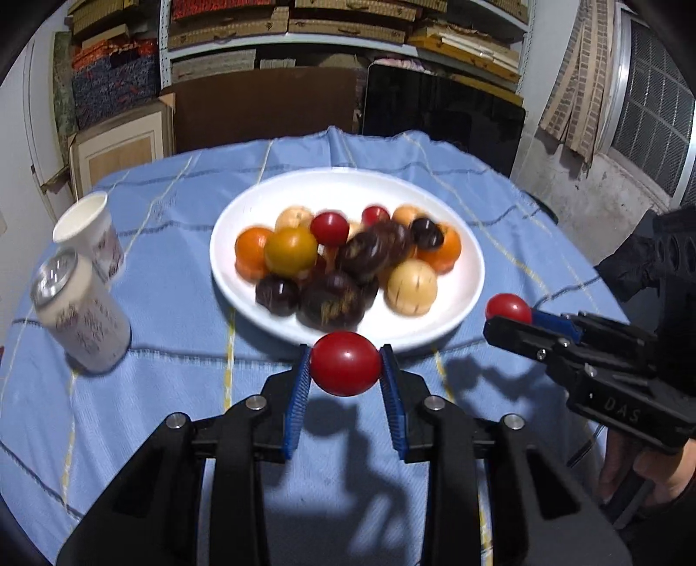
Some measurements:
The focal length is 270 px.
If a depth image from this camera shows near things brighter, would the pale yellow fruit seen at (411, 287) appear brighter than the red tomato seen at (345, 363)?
no
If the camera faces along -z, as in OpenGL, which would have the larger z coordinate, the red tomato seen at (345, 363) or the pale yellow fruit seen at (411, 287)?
the red tomato
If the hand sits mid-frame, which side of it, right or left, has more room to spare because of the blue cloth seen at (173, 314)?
right
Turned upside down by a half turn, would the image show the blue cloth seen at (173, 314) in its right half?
yes
